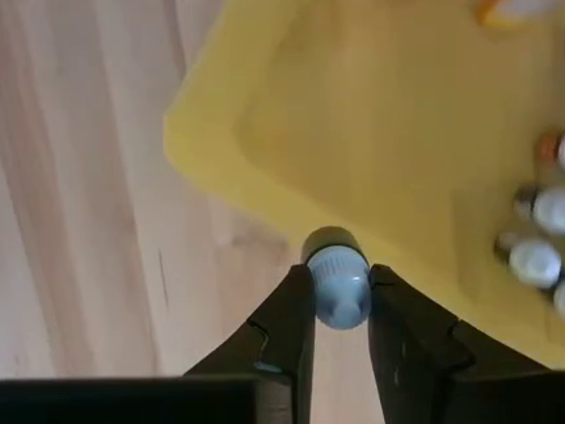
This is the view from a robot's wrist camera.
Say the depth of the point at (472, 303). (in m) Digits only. 0.224
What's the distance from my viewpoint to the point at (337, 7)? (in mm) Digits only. 217
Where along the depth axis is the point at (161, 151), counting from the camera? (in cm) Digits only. 24.4
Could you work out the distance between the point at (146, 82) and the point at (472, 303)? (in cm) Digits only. 21.6
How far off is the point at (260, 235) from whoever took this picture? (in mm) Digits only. 240
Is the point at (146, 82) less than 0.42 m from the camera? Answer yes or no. yes
